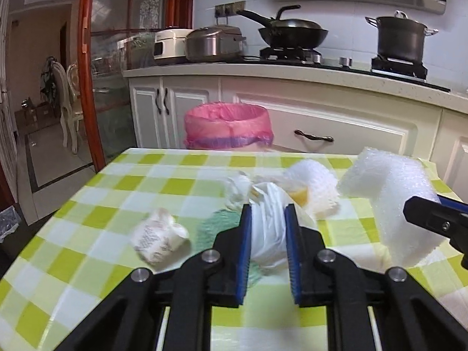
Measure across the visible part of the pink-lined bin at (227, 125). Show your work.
True size ≈ 23.3 cm
Opposite edges: (185, 126), (271, 126)
Size in pixels = 271 − 185 = 86 px
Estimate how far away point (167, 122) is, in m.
1.085
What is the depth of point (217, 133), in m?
0.569
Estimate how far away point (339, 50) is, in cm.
110.0
